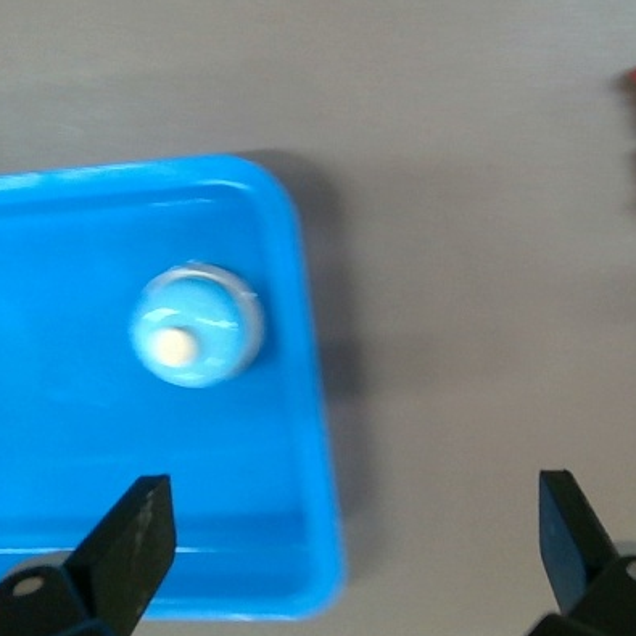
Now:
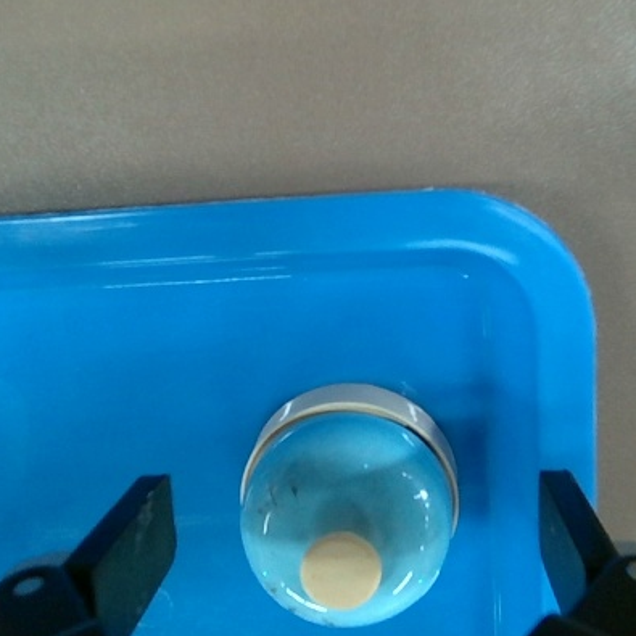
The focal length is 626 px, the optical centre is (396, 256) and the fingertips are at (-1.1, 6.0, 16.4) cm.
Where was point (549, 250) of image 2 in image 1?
[266, 186]
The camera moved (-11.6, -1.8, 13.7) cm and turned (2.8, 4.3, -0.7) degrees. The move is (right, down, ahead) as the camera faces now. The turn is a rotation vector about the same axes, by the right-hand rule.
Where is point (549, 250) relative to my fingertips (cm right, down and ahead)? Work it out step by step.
In image 1: (266, 186)
Lens distortion: small
With the camera's turn undone = (266, 186) rotated by (-2.8, -4.3, 0.7) degrees = (217, 214)
Disparity in x = 217 - 549 = -332 px
Pixels from centre = 217 - 396 = -179 px
Depth = (focal length × move right - pixels from centre × move ahead) / disparity = (626 × (-11.6) - (-179) × 13.7) / (-332) = (-7261.6 - (-2452.3)) / (-332) = -4809.3 / (-332) = 14.5 cm
Right of the camera = (x - centre x) × depth / focal length = (549 - 396) × 14.5 / 626 = 3.5 cm
Down from the camera = (y - centre y) × depth / focal length = (250 - 256) × 14.5 / 626 = -0.1 cm
From the fingertips = (right, down, depth) - fingertips = (3.5, -0.1, 14.5) - (-1.1, 6.0, 16.4) = (4.6, -6.1, -1.9) cm
Between the fingers? no
